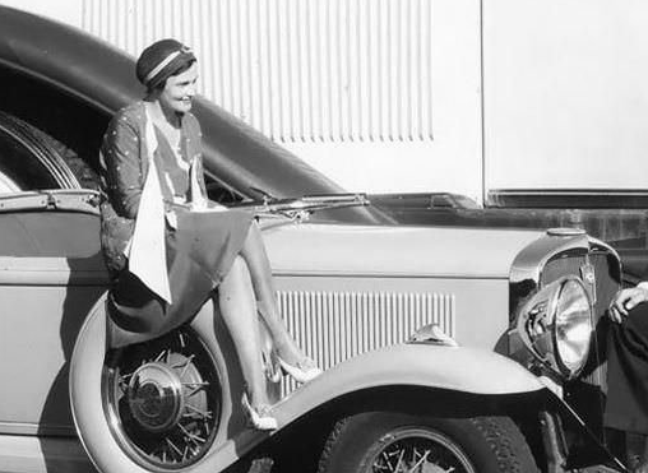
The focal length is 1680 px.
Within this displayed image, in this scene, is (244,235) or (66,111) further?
(66,111)

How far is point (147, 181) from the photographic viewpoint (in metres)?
5.00

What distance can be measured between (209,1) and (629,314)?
3.12 meters

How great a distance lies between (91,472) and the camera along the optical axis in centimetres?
529

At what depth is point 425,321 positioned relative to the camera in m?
4.98

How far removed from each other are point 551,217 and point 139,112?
1608 mm

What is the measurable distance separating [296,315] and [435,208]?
3.68ft

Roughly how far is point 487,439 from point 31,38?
9.19ft

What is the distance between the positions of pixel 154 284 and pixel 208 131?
1475mm

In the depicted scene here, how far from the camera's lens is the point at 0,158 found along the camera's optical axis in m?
6.49

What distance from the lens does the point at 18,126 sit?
6.48 meters

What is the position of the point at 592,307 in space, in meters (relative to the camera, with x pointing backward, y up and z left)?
(-5.09, -0.21, -0.80)

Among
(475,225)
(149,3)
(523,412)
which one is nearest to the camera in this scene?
(523,412)

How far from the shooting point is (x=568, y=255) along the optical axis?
5.19 m

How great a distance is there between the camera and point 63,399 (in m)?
5.35

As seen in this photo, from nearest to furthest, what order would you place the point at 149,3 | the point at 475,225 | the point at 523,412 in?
the point at 523,412
the point at 475,225
the point at 149,3

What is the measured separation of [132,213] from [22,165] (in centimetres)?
161

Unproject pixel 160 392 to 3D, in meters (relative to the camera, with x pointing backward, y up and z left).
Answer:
(-5.03, -0.47, 0.49)

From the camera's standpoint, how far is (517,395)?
4.65 metres

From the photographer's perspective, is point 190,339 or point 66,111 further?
point 66,111

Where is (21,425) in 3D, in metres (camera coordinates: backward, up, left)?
(-5.43, -0.61, 0.98)

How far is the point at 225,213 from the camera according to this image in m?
4.96

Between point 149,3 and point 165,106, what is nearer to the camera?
point 165,106
